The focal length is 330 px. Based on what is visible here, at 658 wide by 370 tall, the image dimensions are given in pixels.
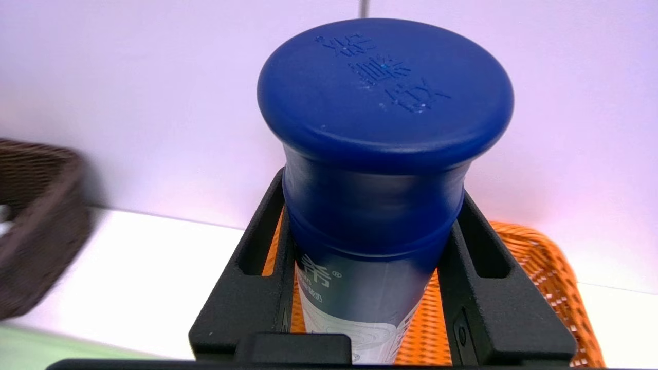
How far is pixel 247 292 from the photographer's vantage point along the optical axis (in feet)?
0.23

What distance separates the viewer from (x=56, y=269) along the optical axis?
0.39 m

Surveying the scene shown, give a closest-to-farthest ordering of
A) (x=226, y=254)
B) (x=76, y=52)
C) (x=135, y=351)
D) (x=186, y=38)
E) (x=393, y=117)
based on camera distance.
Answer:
1. (x=393, y=117)
2. (x=186, y=38)
3. (x=76, y=52)
4. (x=135, y=351)
5. (x=226, y=254)

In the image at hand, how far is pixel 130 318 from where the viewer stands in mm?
354

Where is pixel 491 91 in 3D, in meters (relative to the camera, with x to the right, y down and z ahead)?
(0.031, -0.019, 0.065)

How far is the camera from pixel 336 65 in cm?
7.1

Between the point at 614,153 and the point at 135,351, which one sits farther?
the point at 135,351

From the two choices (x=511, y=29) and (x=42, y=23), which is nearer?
(x=511, y=29)

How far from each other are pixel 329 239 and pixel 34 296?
444mm

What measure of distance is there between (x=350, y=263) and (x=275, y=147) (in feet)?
0.87

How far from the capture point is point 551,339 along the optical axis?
60 mm

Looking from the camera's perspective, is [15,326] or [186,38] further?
[15,326]

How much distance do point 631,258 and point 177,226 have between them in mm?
535

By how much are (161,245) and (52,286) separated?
12.0cm

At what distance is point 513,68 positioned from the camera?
0.825 ft

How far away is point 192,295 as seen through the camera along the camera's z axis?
1.230 feet

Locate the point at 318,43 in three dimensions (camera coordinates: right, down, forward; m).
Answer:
(-0.003, -0.033, 0.077)

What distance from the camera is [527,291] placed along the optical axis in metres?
0.07

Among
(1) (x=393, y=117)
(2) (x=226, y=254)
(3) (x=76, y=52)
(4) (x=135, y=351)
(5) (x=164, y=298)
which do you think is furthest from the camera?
(2) (x=226, y=254)

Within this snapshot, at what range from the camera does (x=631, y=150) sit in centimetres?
27.6

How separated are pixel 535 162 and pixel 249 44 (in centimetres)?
26.7

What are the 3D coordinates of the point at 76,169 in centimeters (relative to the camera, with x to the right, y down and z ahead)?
(-29.2, -2.1, 37.8)
